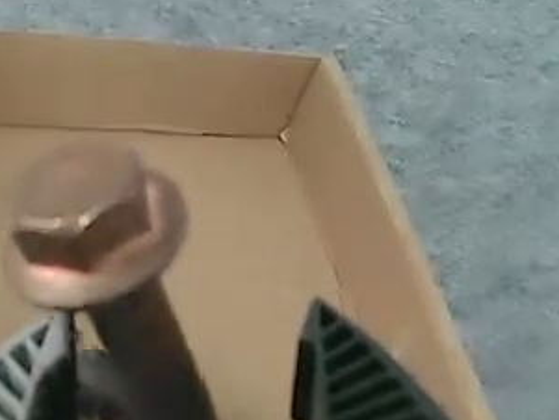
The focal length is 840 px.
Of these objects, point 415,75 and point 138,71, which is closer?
point 138,71

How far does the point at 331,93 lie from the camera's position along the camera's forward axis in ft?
1.071

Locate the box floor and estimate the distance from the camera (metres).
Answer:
(247, 212), 0.315 metres

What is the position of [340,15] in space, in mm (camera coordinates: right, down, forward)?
(31, -100, 444)

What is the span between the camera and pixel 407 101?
1.296 feet

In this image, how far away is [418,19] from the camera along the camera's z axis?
457mm

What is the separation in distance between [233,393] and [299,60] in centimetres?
13.6

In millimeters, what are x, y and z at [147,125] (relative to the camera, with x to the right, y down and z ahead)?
(-53, -34, 335)

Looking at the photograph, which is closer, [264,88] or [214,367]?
[214,367]

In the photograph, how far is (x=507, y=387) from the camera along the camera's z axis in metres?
0.271

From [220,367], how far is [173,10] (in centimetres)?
21.9

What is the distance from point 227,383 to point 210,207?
0.079 m

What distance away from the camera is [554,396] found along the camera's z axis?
0.891 ft

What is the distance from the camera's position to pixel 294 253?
1.002 ft

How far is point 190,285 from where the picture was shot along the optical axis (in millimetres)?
282

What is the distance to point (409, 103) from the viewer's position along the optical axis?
15.50 inches

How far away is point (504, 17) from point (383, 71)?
0.106 m
